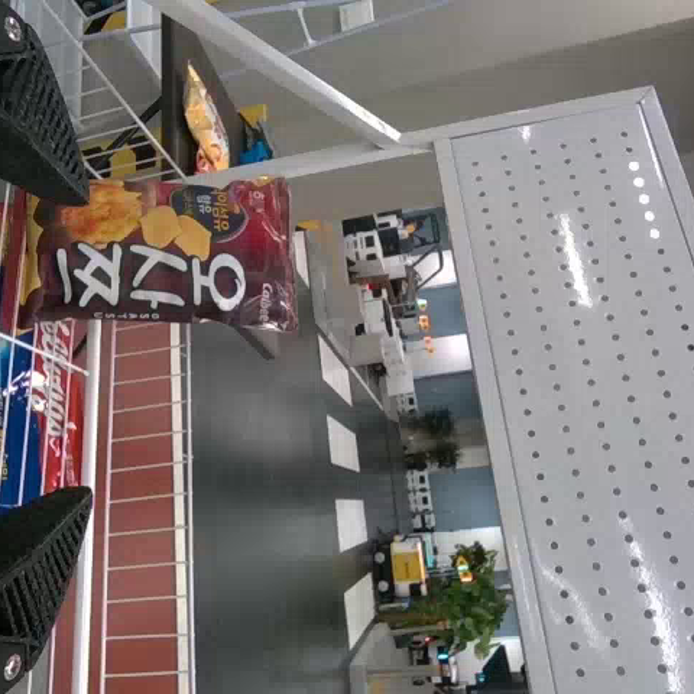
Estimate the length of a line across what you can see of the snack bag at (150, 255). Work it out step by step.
Actual span ≈ 22.8 cm
Edge pixels: (25, 255), (291, 255)
Span in the image = 291 - 25 = 266 px
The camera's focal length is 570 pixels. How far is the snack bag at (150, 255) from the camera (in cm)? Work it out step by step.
Distance = focal length × actual span / span in the image = 570 × 22.8 / 266 = 48.9 cm
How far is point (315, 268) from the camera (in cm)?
654.6
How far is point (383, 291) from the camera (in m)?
7.727
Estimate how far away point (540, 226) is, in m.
0.474
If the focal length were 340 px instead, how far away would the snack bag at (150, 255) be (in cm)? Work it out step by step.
Distance = focal length × actual span / span in the image = 340 × 22.8 / 266 = 29.1 cm
